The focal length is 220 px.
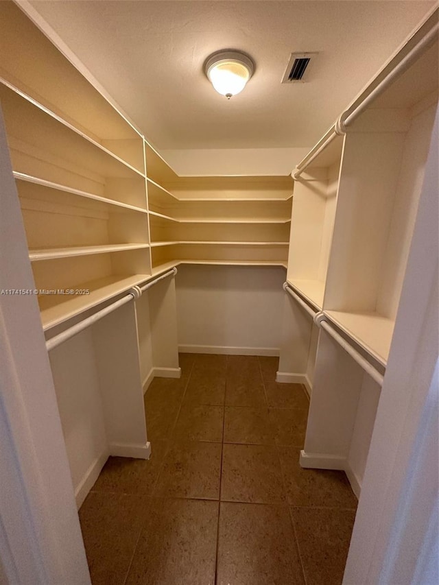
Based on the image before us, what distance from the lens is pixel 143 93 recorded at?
153 centimetres

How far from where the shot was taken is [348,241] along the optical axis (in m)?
1.21

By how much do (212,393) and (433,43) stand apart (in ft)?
8.21

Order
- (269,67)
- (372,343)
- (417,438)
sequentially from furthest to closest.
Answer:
(269,67), (372,343), (417,438)

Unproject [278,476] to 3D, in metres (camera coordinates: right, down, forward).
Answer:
(0.40, 1.25, 1.49)

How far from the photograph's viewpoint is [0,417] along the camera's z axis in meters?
0.52

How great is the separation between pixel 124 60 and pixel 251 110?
36.9 inches

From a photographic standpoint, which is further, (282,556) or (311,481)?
(311,481)

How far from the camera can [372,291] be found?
4.14 ft

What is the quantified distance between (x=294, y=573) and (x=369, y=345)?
1180mm

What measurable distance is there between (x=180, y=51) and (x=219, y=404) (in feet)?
8.48

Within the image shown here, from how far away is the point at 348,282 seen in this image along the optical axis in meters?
1.25

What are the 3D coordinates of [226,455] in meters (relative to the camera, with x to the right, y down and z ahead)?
(0.05, 1.21, 1.63)

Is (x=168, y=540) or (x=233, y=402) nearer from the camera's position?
(x=168, y=540)

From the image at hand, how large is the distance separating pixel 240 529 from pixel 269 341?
1.97 m

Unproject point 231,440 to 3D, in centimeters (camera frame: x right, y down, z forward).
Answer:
(10, 118, 174)

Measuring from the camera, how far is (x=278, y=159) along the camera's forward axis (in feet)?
8.01

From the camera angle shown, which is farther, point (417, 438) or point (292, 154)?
point (292, 154)

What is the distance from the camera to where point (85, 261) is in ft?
4.40

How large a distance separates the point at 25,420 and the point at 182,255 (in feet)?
7.76

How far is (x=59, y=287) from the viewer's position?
3.75ft

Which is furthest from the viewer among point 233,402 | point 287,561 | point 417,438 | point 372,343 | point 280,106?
point 233,402

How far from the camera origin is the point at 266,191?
248cm
